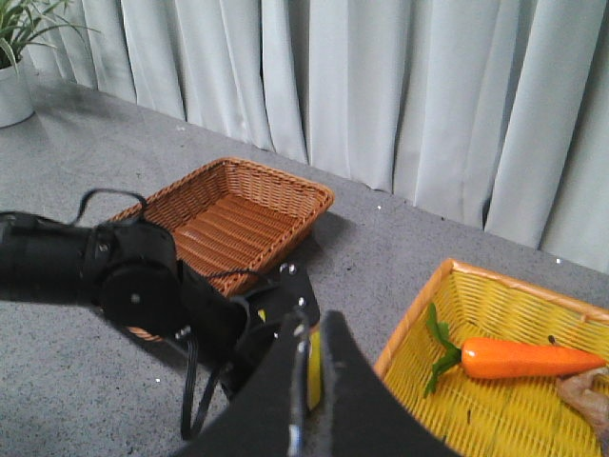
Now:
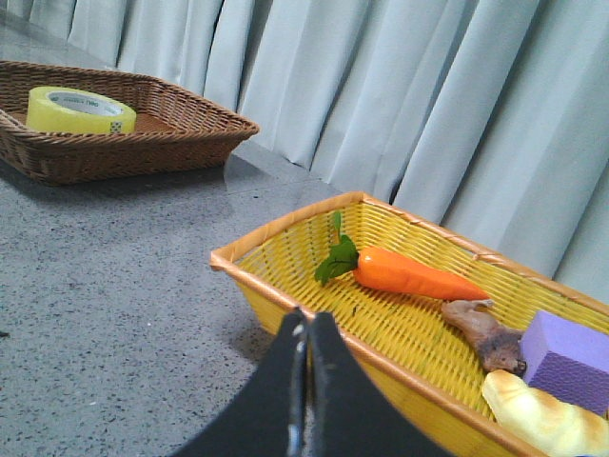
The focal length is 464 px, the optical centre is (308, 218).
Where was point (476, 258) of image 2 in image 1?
[584, 320]
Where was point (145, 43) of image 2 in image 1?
[204, 96]
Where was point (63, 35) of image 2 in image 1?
[131, 98]
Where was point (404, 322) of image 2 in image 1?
[521, 411]
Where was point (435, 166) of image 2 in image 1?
[523, 184]
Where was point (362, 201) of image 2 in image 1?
[452, 270]
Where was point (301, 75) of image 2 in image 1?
[358, 111]
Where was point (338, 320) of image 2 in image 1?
[455, 434]
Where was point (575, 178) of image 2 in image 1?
out of view
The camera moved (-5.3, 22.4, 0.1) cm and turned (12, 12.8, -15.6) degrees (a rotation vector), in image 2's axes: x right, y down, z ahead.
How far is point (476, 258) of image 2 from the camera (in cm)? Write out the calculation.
Match in image 1: (584, 320)
Lens distortion: small
Corrected for the turn = (584, 320) rotated by (-12, -12.8, 15.6) degrees = (427, 470)
Disparity in y = 470 - 258 = 212 px
Pixels from centre = 470 - 218 = 252 px
Depth = (focal length · move down - pixels from centre · move ahead) / disparity = (464 · 22.4 - 252 · 0.1) / 212 = (10393.6 - 25.2) / 212 = 10368.4 / 212 = 48.9 cm
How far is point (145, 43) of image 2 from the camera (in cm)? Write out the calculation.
Match in image 1: (204, 96)
Lens distortion: small
Corrected for the turn = (204, 96) rotated by (-12, -12.8, 15.6) degrees = (121, 152)
Disparity in y = 152 - 43 = 109 px
Pixels from centre = 152 - 218 = -66 px
Depth = (focal length · move down - pixels from centre · move ahead) / disparity = (464 · 22.4 - (-66) · 0.1) / 109 = (10393.6 - (-6.6)) / 109 = 10400.2 / 109 = 95.4 cm
